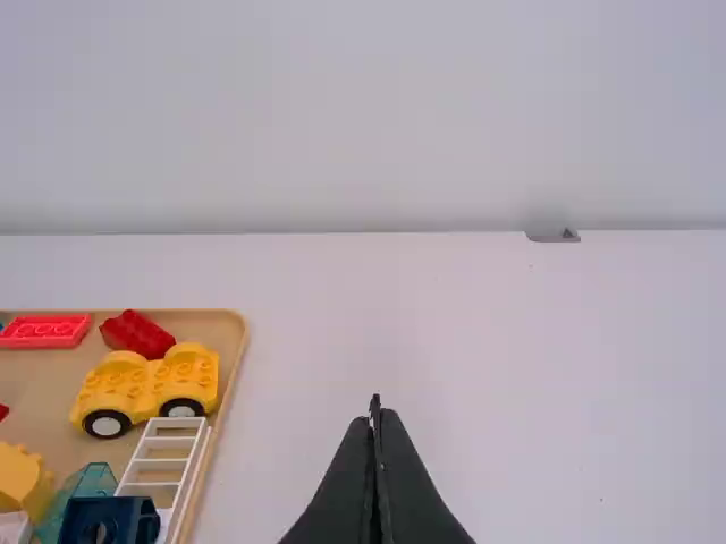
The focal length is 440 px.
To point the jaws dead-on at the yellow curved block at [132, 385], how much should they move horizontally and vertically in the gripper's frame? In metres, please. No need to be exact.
left: 0.17 m; down: 0.14 m
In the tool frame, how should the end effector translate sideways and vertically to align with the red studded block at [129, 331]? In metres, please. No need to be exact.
left: 0.20 m; down: 0.13 m
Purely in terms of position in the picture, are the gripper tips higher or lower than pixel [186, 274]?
lower
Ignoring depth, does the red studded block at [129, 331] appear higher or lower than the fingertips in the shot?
higher
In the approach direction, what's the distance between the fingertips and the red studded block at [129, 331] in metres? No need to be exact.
0.24 m
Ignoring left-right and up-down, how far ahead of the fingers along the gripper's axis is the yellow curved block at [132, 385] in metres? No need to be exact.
0.18 m
